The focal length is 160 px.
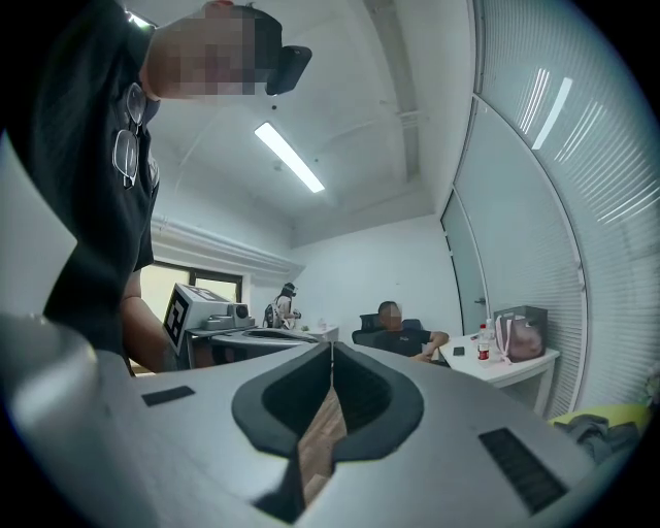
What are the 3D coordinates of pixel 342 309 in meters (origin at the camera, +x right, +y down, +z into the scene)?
(0.202, 0.802, 2.774)

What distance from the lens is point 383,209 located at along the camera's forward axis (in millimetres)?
2765

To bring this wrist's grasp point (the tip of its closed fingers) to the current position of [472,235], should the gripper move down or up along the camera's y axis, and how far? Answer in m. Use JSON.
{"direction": "up", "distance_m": 0.361}

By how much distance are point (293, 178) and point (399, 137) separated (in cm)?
183.9

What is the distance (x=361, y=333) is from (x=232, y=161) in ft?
9.67

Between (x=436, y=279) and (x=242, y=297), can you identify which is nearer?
(x=436, y=279)

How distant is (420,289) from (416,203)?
1502 mm

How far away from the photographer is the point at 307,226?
349.1 centimetres

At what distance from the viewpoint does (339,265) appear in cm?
295.3

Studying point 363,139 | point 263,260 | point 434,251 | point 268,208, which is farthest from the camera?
point 268,208

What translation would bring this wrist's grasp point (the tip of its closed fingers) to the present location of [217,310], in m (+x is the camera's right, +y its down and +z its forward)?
(-0.130, 0.001, 0.052)

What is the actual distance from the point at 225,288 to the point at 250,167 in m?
2.08

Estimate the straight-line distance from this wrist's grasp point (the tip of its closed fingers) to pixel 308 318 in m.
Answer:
3.15

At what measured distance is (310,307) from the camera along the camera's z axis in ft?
10.10

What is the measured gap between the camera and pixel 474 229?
120.8 cm

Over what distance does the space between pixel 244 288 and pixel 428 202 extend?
360.1 centimetres

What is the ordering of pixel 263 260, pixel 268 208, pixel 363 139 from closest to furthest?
pixel 363 139, pixel 263 260, pixel 268 208

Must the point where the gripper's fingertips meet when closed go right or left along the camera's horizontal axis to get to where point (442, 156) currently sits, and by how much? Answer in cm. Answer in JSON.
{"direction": "right", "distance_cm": 131.4}

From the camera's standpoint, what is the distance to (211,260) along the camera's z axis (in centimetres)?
200.3

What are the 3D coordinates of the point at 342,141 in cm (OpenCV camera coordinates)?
(16.5, -183.6, 195.5)

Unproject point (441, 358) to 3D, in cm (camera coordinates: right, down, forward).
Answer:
(93.6, 78.8, 105.2)

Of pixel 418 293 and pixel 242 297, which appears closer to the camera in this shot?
pixel 418 293

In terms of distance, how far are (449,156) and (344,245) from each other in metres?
2.16

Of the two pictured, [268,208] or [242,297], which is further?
[268,208]

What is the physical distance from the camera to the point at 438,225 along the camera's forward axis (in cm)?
224.0

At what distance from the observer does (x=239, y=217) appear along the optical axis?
242.7cm

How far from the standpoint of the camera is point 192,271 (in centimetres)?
189.6
